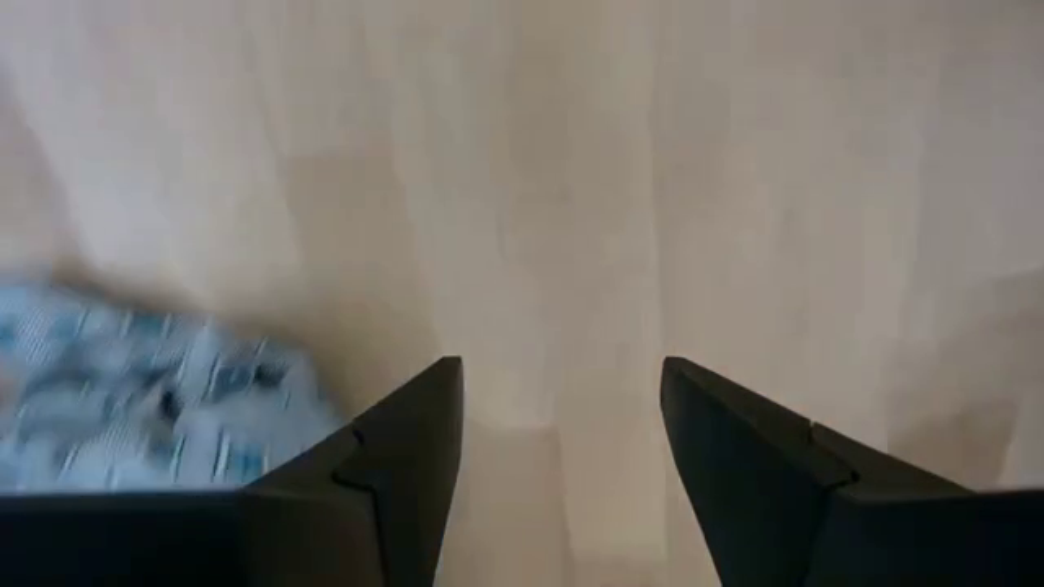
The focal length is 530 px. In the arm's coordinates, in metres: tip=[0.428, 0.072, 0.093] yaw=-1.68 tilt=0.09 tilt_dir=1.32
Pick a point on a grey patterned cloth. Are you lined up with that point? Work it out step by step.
Grey patterned cloth: at (154, 405)
Where the gripper would land: (572, 256)
Error right in the image ≈ -0.143 m
Error up in the image ≈ -0.046 m
Image right, in the arm's axes = (cos(yaw), sin(yaw)) = (cos(-1.68), sin(-1.68)) = (-0.109, -0.994)
Image up, in the arm's axes = (-sin(yaw), cos(yaw)) = (0.994, -0.109)
Move = error right × image right + error up × image up = -0.143 × (-0.109, -0.994) + (-0.046) × (0.994, -0.109) = (-0.030, 0.147) m
New position = tip + move = (0.428, 0.072) + (-0.030, 0.147) = (0.398, 0.219) m
Length of the move = √((-0.030)² + 0.147²) = 0.150 m
Lined up (within 0.02 m)? 0.150 ≥ 0.02, so no
